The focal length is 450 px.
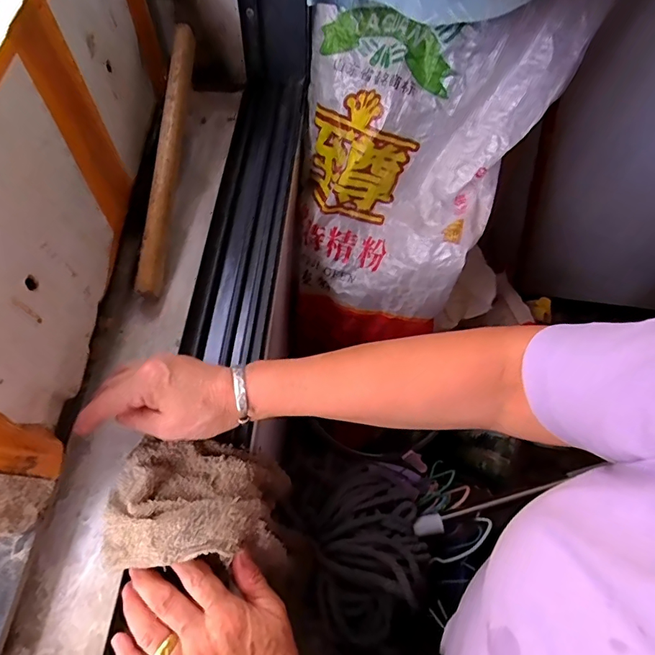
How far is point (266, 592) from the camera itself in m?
0.348

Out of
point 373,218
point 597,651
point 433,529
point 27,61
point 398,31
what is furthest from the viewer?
point 433,529

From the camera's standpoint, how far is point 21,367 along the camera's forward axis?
32.6 centimetres

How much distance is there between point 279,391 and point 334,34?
1.415ft

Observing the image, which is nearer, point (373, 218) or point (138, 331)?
point (138, 331)

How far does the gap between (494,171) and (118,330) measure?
0.470 m

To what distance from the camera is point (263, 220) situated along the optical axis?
20.85 inches

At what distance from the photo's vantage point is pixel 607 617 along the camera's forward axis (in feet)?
0.651

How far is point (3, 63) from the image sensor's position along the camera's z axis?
0.304 metres

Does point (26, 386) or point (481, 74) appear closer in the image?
point (26, 386)

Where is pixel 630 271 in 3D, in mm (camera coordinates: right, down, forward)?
(973, -179, 1450)

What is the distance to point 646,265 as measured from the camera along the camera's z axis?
1401 millimetres

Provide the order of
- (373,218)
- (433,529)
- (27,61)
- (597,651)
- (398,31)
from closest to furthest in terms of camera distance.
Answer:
(597,651) < (27,61) < (398,31) < (373,218) < (433,529)

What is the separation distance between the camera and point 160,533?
33.0 centimetres

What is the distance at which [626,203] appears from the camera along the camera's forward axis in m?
1.119

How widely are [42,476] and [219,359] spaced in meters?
0.175

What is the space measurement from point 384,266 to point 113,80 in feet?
1.175

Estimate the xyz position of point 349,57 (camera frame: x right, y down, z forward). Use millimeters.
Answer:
(25, -314, 525)

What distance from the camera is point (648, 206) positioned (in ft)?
3.679

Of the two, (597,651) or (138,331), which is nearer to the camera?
(597,651)

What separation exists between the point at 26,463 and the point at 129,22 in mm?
469

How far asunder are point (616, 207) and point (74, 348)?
4.106ft

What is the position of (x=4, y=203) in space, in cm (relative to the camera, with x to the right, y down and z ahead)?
(-22.1, -8.5, 31.0)
